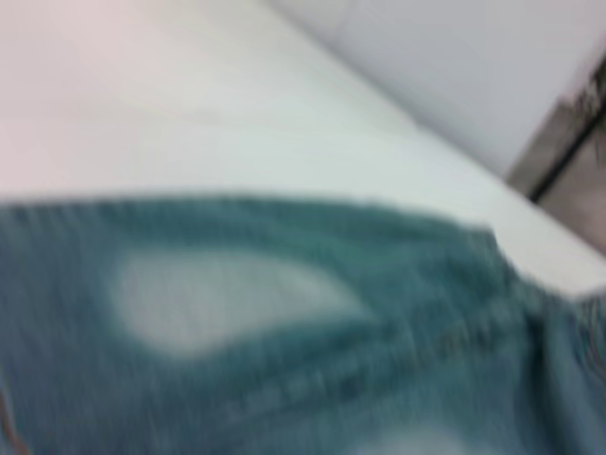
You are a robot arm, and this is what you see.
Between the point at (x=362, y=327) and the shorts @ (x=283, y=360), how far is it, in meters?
Close to 0.066 m.

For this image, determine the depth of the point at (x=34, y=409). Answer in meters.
Roughly 0.225 m from the viewpoint.

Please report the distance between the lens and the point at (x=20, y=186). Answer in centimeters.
32.9 cm.

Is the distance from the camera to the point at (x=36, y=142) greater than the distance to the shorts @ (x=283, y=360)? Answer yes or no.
yes

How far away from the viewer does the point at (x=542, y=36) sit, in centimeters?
Its depth is about 80.7 cm.

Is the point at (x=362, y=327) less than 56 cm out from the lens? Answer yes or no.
yes

